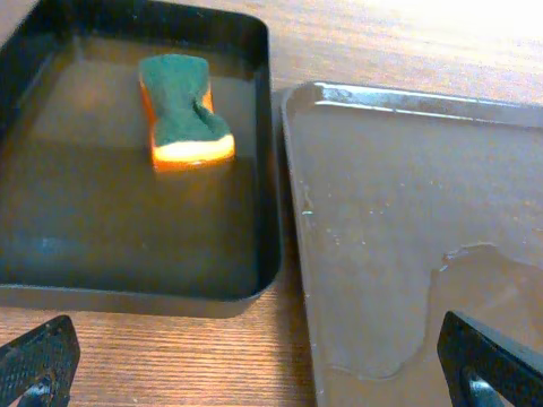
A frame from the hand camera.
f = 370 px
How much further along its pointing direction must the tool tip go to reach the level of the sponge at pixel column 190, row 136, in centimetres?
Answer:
Around 16.7 centimetres forward.
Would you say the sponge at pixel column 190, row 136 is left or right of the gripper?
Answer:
Going by the photo, left.
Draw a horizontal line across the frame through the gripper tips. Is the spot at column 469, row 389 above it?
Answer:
No.
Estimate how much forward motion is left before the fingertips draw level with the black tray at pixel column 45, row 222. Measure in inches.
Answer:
4.7 inches in the pointing direction.
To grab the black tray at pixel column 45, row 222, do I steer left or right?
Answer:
Left!
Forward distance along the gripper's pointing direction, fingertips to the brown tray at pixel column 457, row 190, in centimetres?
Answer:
19.7 centimetres ahead.
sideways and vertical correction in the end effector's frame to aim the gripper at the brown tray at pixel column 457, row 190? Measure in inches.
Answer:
You'd move 6.2 inches right and 1.8 inches down.
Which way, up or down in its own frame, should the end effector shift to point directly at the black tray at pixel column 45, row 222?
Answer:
You'd move down.
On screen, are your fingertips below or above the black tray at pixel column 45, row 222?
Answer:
The fingertips appear below the black tray at pixel column 45, row 222 in the picture.
